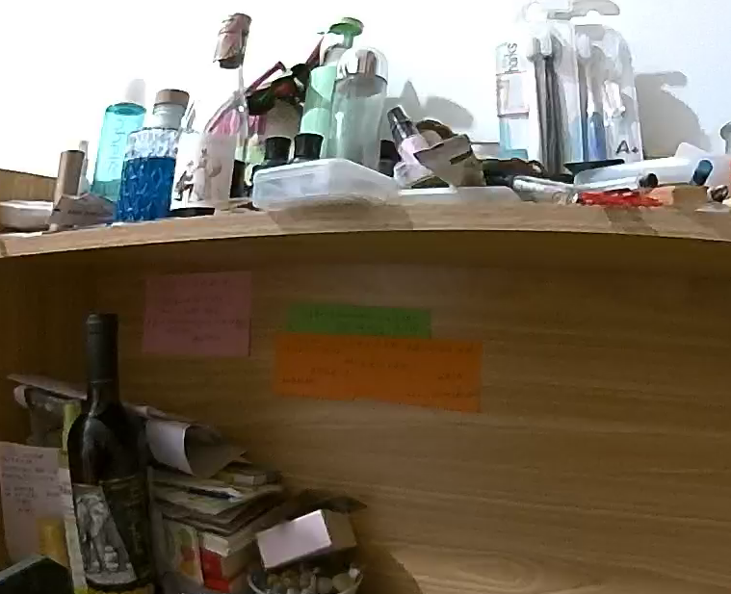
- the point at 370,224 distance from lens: 324mm
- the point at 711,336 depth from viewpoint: 440mm
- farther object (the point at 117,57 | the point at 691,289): The point at 117,57
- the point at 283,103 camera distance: 543mm
